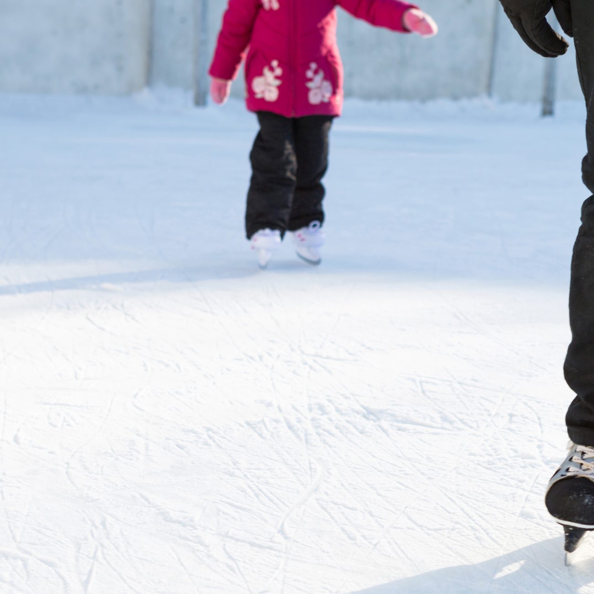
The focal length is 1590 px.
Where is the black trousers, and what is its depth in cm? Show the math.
Pixel: (287, 173)
Endpoints: (274, 228), (300, 118)
Span in the image = sqrt((300 - 274)**2 + (228 - 118)**2) = 113 px
True span ~ 30.4 cm
Depth = focal length * true span / span in the image = 1590 * 30.4 / 113 = 427.8 cm
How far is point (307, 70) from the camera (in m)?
4.242
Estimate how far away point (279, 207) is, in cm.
425.4
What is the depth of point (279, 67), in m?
4.234
